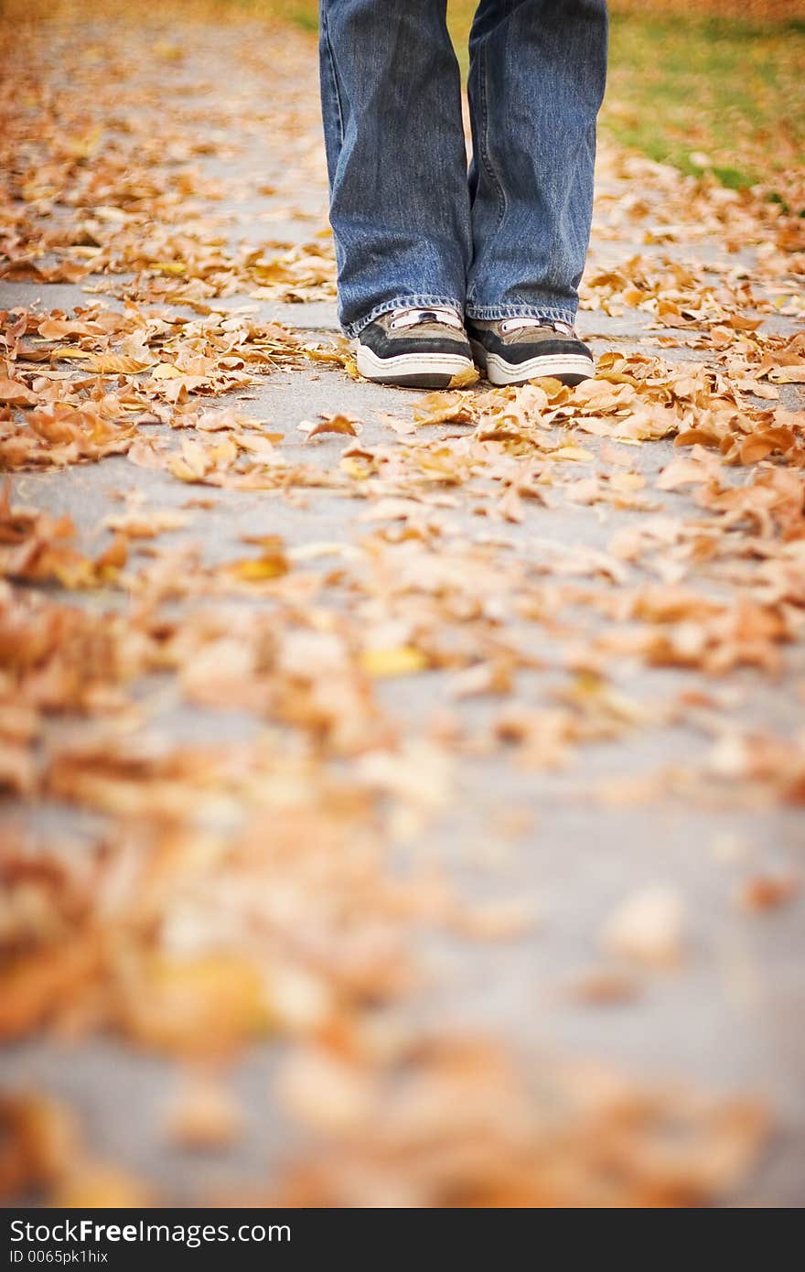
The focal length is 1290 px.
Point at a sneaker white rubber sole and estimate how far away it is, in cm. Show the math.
Location: (413, 368)
Opposite edges: (358, 365), (473, 369)
Size in the image = √((473 - 358)² + (369 - 365)²) = 115 px
Real size ≈ 11.0 cm
Depth = focal length × real size / size in the image = 1290 × 11.0 / 115 = 123.4 cm
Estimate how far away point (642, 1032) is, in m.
0.626
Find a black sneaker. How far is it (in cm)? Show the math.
Location: (530, 350)
Opposite edges: (469, 341), (593, 361)
Size in the image = √((593 - 469)² + (361 - 341)²) = 126 px
Real size ≈ 11.9 cm
Depth = focal length × real size / size in the image = 1290 × 11.9 / 126 = 121.8 cm
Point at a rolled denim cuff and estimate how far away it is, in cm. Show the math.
Location: (402, 304)
Opposite edges: (341, 325), (454, 296)
Size in the image = √((454 - 341)² + (325 - 296)²) = 117 px
Real size ≈ 11.1 cm
Depth = focal length × real size / size in the image = 1290 × 11.1 / 117 = 122.4 cm
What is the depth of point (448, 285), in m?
1.250
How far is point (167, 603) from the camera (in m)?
0.848
